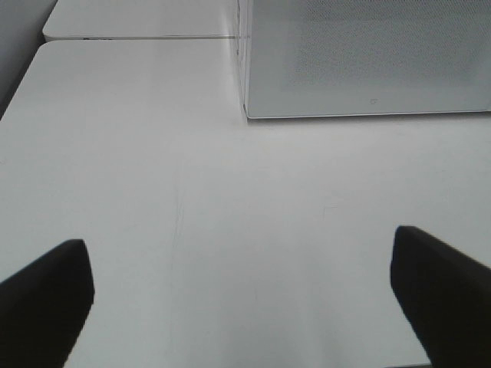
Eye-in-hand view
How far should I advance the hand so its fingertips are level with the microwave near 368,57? approximately 393 mm
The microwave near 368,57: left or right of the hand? right
